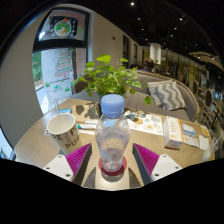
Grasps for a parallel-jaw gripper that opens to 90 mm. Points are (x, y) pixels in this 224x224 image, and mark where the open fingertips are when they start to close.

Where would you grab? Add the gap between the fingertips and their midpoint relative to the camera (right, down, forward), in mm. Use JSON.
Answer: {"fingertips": [[93, 120], [133, 122]], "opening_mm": 57, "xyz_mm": [1, 14, 120]}

